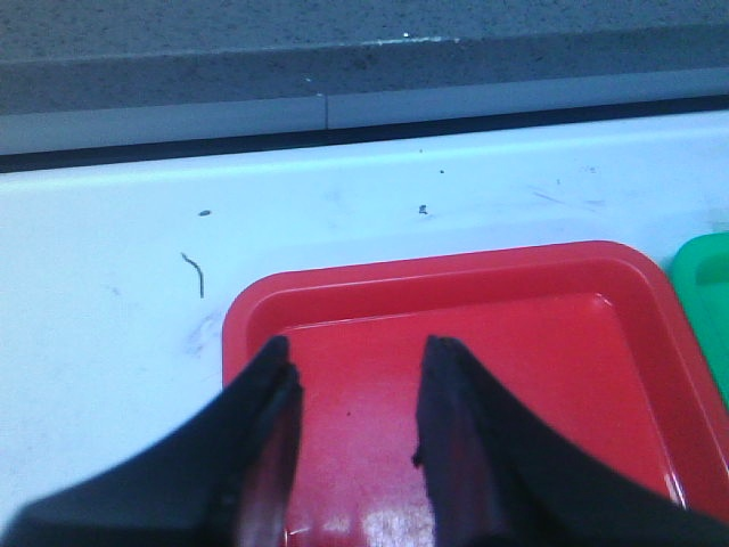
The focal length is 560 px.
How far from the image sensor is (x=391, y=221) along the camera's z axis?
15.13 inches

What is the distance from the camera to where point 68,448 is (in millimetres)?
303

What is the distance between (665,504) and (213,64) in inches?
12.34

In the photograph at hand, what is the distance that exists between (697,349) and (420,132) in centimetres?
23.2

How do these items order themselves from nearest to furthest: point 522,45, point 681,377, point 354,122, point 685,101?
point 681,377, point 522,45, point 354,122, point 685,101

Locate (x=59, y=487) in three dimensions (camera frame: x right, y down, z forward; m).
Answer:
(-0.159, 0.125, 0.294)

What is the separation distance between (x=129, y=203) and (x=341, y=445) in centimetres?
21.3

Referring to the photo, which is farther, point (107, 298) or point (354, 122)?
point (354, 122)

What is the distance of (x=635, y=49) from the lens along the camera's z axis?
1.188 ft

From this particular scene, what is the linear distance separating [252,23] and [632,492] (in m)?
0.319

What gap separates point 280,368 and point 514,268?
256 mm

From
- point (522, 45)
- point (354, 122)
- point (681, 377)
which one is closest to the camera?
point (681, 377)

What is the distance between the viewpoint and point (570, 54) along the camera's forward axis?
35.8 centimetres

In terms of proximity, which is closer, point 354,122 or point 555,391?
point 555,391

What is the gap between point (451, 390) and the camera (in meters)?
0.100

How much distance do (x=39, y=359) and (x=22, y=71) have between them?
162 millimetres

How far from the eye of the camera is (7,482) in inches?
11.55

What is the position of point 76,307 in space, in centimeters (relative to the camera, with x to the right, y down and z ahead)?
(-17.5, 3.6, 34.1)

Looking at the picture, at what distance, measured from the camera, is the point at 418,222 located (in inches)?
15.16

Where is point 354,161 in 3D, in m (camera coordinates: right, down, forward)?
(-0.008, -0.063, 0.407)

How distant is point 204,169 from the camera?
15.54 inches

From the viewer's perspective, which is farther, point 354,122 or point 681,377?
point 354,122

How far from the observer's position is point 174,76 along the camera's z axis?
0.326 metres
